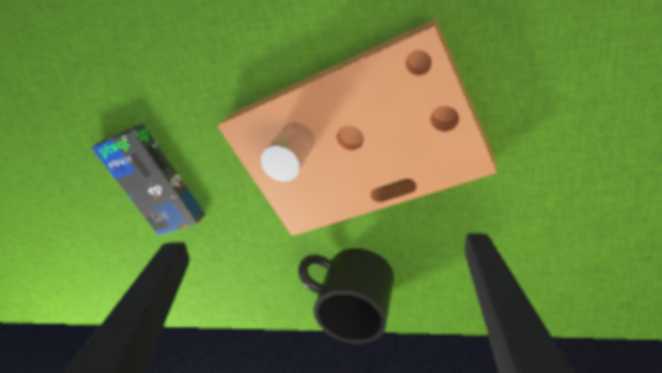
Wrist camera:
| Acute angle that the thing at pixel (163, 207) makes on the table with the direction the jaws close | 67 degrees |
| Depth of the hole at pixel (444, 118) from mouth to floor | 1.9 centimeters |
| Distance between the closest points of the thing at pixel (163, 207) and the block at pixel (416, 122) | 9.1 centimeters |
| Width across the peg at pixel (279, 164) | 3.0 centimeters |
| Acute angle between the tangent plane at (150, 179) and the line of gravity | 90 degrees |
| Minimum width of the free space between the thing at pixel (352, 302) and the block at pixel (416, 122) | 2.7 centimeters |
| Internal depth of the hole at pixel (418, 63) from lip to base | 1.6 centimeters |
